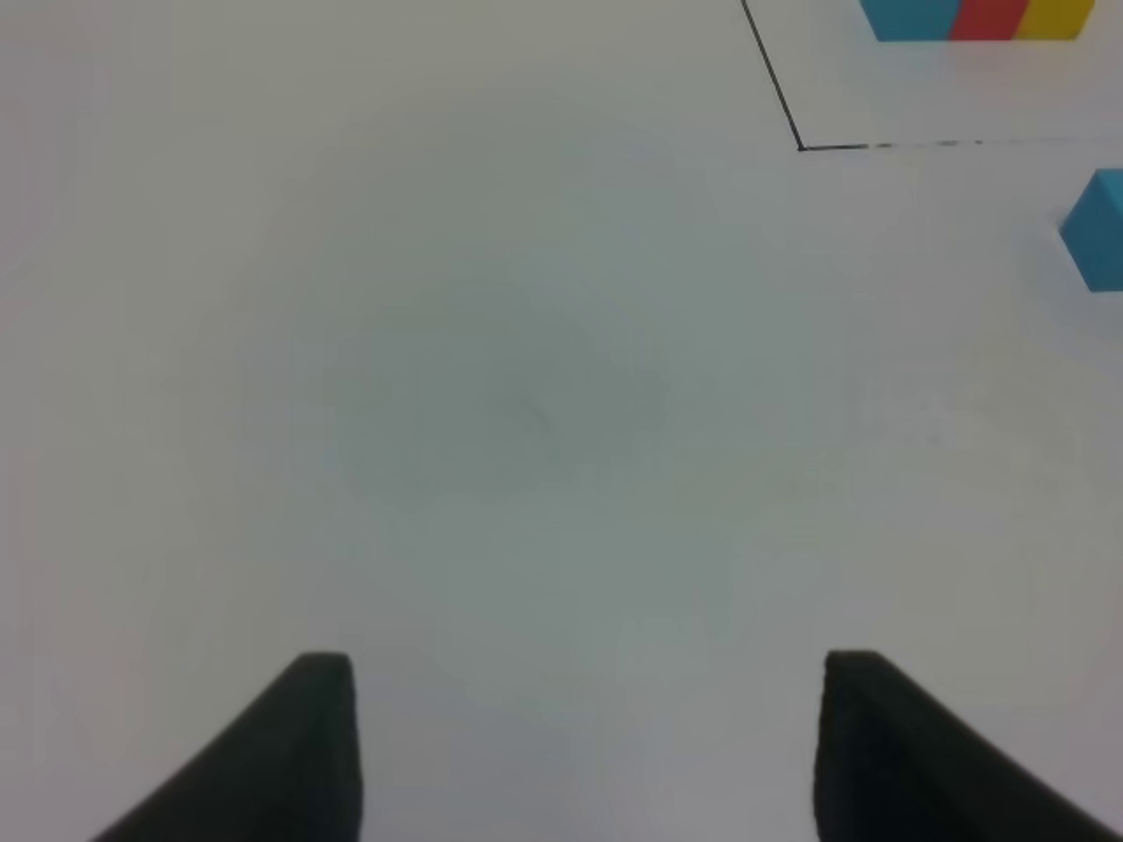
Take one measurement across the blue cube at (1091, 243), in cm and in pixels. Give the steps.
Physical size ≈ 5.2 cm
Endpoints: (1091, 178), (1091, 292)
Size in the image = 292 - 178 = 114 px
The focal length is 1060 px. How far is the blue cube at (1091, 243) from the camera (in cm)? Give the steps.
Distance = focal length · physical size / size in the image = 1060 · 5.2 / 114 = 48.4 cm
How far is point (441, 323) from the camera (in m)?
0.462
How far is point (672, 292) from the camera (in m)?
0.484
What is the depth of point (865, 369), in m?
0.466
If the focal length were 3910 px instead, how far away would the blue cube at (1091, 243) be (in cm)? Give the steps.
Distance = focal length · physical size / size in the image = 3910 · 5.2 / 114 = 178.4 cm
